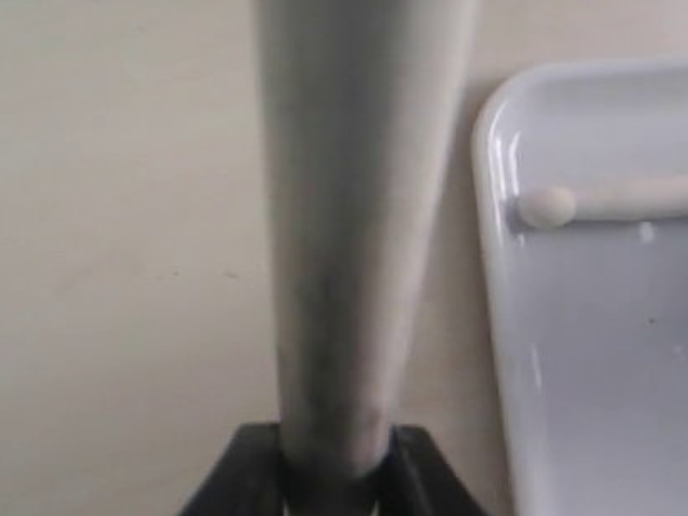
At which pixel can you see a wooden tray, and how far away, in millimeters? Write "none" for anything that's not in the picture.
none
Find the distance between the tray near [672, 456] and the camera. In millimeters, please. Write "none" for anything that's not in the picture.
297 millimetres
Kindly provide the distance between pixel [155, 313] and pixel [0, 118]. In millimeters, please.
76 millimetres
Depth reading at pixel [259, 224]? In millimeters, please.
271 millimetres
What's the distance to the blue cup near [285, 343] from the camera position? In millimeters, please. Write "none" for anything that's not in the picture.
none
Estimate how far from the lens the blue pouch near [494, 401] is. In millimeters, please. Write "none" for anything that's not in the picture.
none
